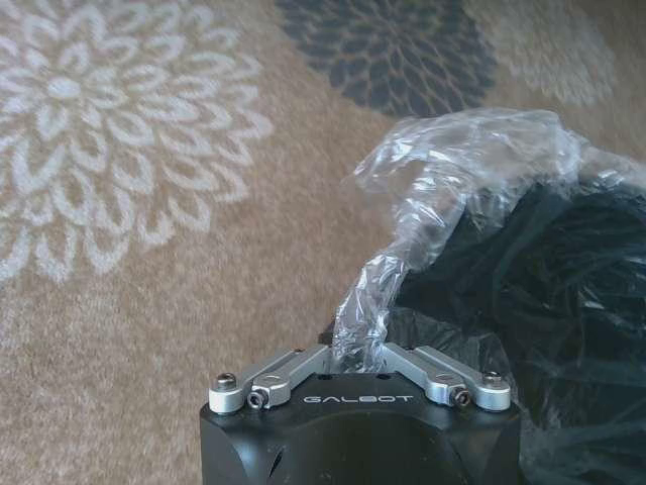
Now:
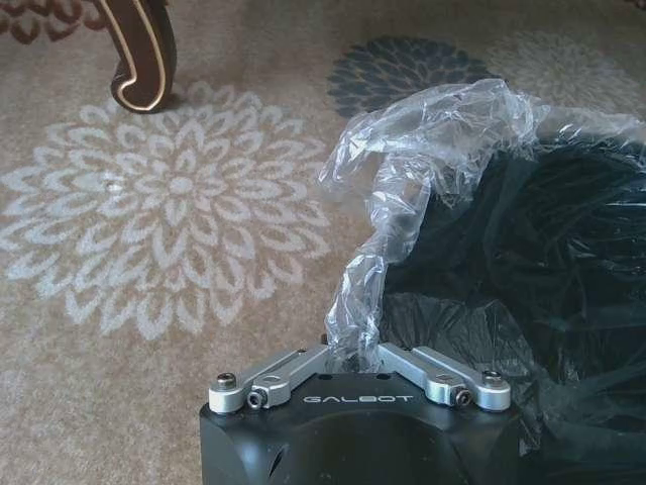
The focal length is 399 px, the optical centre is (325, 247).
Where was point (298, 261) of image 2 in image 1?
[207, 203]
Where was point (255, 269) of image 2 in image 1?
[151, 207]
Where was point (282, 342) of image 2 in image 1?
[172, 300]
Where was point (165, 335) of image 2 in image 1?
[14, 281]
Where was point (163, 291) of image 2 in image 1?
[19, 223]
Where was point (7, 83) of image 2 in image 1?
out of view
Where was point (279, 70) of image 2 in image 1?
out of view
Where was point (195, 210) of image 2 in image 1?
[79, 124]
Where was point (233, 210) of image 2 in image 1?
[132, 130]
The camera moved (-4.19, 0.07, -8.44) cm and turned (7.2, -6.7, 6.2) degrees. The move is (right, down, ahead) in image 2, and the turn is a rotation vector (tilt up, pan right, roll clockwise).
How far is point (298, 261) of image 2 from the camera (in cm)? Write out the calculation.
Same point in image 1: (207, 203)
Lens distortion: small
Without the rotation = (207, 203) rotated by (-7.2, 6.7, -6.2) degrees = (255, 264)
Parallax in x = 255 − 298 = -43 px
Pixels from centre = 255 − 325 = -70 px
Depth = (focal length × move right − pixels from centre × move ahead) / parallax = (399 × (-4.19) − (-70) × (-8.44)) / (-43) = (-1671.81 − 590.8) / (-43) = -2262.61 / (-43) = 52.6 cm
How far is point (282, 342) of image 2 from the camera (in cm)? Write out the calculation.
Same point in image 1: (172, 300)
Lens distortion: small
Without the rotation = (172, 300) rotated by (-7.2, 6.7, -6.2) degrees = (229, 363)
Parallax in x = 229 − 282 = -53 px
Pixels from centre = 229 − 325 = -96 px
Depth = (focal length × move right − pixels from centre × move ahead) / parallax = (399 × (-4.19) − (-96) × (-8.44)) / (-53) = (-1671.81 − 810.24) / (-53) = -2482.05 / (-53) = 46.8 cm
